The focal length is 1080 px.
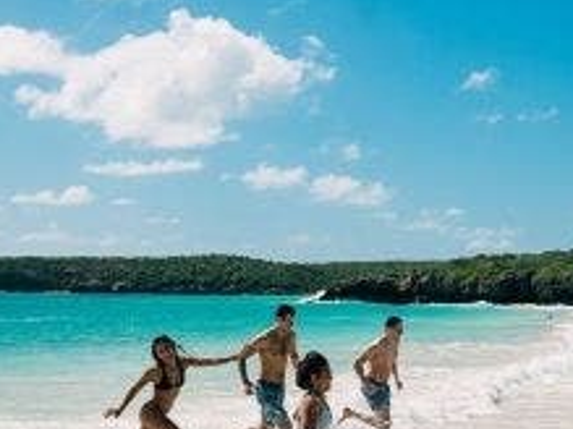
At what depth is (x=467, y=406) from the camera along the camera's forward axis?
19.8 m

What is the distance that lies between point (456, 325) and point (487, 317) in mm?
16616

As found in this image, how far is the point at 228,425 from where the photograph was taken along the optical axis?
57.9 feet

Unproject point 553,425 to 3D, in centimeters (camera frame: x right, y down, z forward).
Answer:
(426, 337, 1705)

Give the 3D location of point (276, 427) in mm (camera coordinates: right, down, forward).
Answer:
(-93, 2675, 13916)

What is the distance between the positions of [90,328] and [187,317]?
19.8 meters

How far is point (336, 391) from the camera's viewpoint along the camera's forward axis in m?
24.2

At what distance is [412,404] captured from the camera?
20300 millimetres

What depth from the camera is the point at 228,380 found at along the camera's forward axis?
86.0 feet

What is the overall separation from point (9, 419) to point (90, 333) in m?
36.1

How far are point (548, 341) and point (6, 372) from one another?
22.1 meters

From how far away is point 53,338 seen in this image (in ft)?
160

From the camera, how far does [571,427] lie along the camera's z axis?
16629mm

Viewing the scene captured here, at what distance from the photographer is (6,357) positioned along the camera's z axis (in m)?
36.2

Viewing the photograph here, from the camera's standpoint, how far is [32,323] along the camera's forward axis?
226ft

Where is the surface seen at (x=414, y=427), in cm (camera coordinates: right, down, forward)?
(209, 344, 1752)
